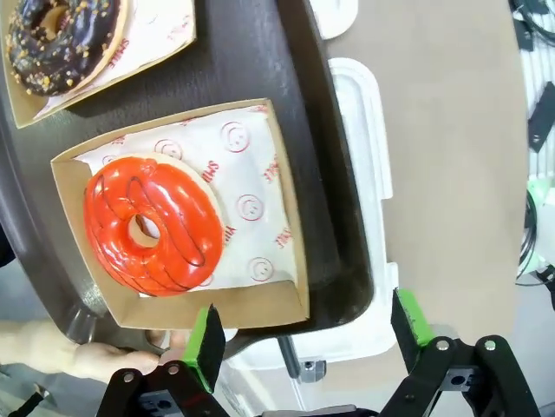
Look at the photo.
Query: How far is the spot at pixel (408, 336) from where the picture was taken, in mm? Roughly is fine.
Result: I'd estimate 107mm.
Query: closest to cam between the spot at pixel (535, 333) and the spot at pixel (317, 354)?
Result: Going with the spot at pixel (317, 354).
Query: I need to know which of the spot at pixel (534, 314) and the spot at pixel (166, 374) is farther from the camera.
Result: The spot at pixel (534, 314) sits farther back.
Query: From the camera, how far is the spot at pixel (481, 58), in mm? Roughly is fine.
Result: It's 321mm away.
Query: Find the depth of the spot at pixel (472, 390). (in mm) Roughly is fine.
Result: It's roughly 81mm from the lens.
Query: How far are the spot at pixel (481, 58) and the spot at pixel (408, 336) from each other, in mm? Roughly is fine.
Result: Around 400mm.
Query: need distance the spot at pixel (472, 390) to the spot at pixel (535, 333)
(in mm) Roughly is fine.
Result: ~2266mm
